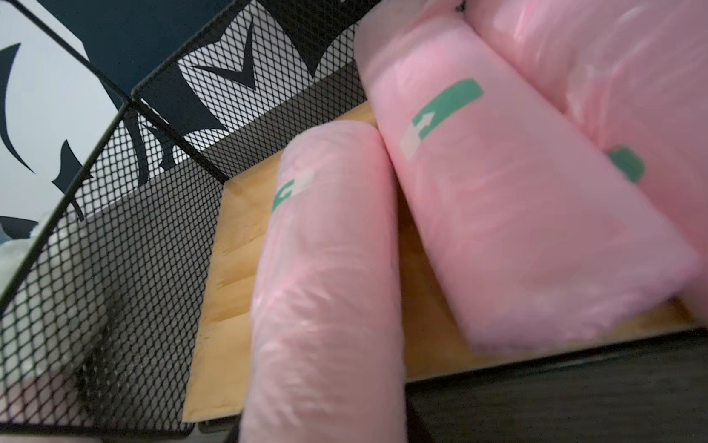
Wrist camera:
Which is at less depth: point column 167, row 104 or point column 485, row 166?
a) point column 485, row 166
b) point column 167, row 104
a
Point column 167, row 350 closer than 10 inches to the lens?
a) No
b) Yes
b
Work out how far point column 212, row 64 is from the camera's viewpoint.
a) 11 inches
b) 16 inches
a
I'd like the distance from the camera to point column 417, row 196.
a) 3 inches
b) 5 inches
a
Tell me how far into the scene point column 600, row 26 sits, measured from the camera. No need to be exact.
3 inches
